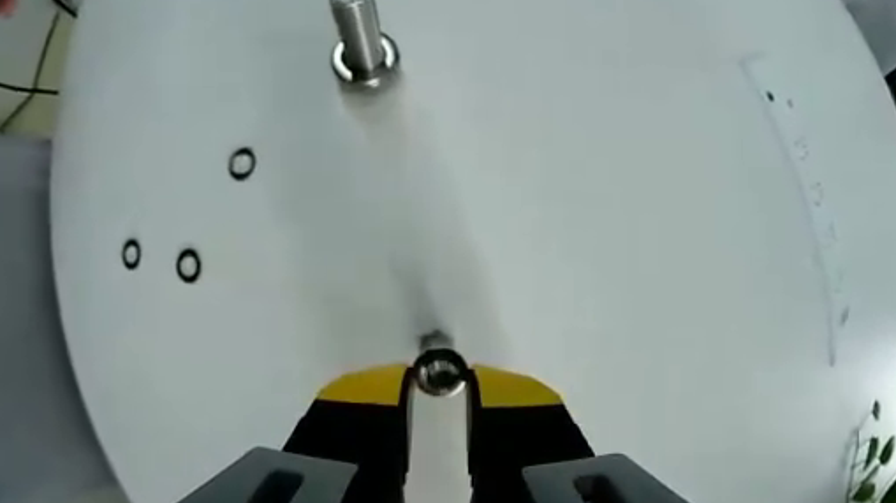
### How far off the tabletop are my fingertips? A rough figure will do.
0.04 metres

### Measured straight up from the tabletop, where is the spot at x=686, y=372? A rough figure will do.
0.00 metres

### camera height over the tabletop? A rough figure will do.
0.18 metres

